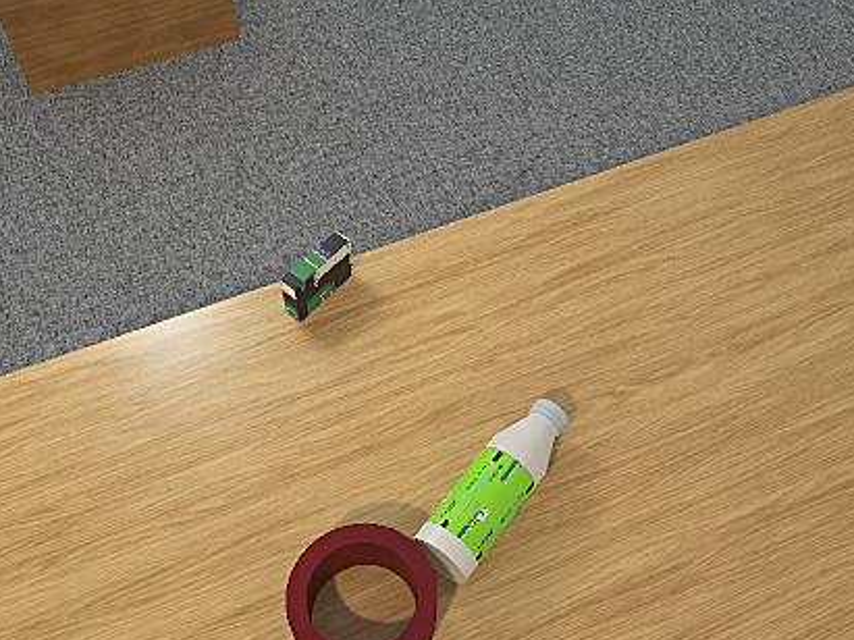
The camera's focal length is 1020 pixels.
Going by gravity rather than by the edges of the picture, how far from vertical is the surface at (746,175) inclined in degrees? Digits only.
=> 90
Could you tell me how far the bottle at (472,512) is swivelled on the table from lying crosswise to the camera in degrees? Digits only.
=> 53
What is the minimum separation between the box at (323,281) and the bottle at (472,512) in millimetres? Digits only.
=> 199
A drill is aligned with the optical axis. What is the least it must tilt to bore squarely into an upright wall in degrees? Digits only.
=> 58
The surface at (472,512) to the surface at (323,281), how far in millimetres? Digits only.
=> 247
